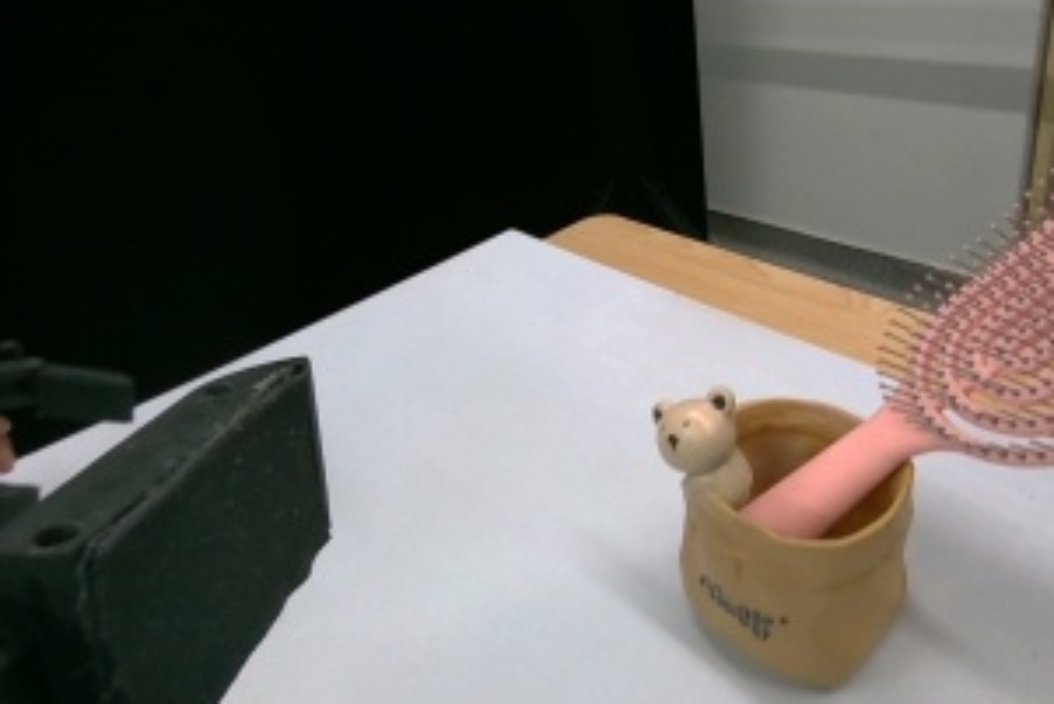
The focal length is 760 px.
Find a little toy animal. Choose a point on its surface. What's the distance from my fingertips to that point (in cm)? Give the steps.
Where the fingertips would meet: pixel (685, 376), depth: about 11.2 cm
Little toy animal: pixel (702, 453), depth: about 24.8 cm
Forward = object depth - fingertip depth = 24.8 - 11.2 = 13.6 cm
Right of the fingertips: about 1.6 cm
Down from the fingertips: about 3.3 cm
Total distance = sqrt(forward^2 + right^2 + down^2) = sqrt(13.6^2 + 1.6^2 + 3.3^2) = 14.1 cm
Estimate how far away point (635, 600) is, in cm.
31.7
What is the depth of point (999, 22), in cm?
126.7
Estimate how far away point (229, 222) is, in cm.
128.3
